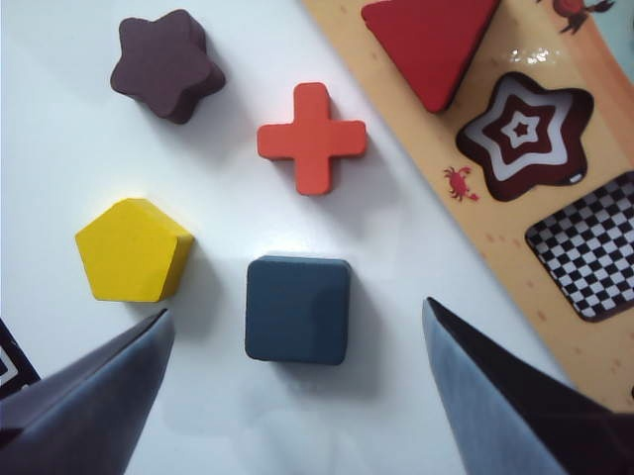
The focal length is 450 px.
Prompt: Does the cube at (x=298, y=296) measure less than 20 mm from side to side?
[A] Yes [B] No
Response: B

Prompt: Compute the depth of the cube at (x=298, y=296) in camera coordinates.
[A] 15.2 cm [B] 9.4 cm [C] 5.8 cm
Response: A

